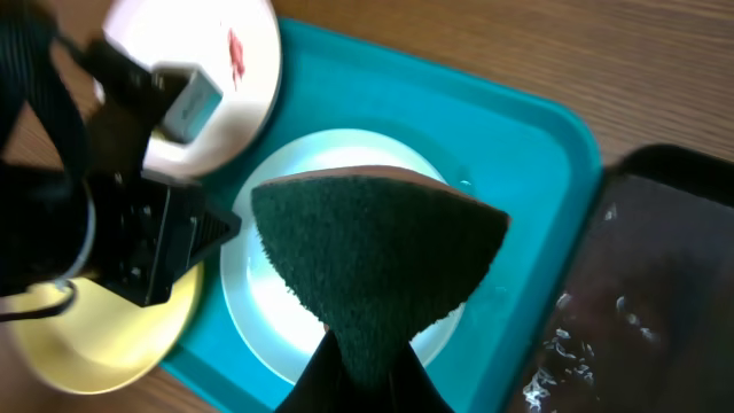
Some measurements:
Estimate the distance that separates the dark green sponge at pixel (379,258) and the surface at (116,28). A rough figure will do. about 384 millimeters
How much distance lies between the surface at (680,234) and the surface at (258,84), point to point? A rough figure will do. about 314 millimeters
What's the depth to the surface at (624,204)? A rough figure will do. about 235 millimeters
Please verify whether the lens is less than 100 millimeters from the dark green sponge at pixel (379,258). yes
please estimate depth for the surface at (345,244)
A rough figure will do. about 72 millimeters
As seen in the photo, which lies farther from the camera: the surface at (329,201) or the surface at (548,327)? the surface at (548,327)
Depth estimate for the surface at (258,84), please. A rough figure will do. about 304 millimeters
Estimate depth: the surface at (116,28). A rough figure will do. about 332 millimeters
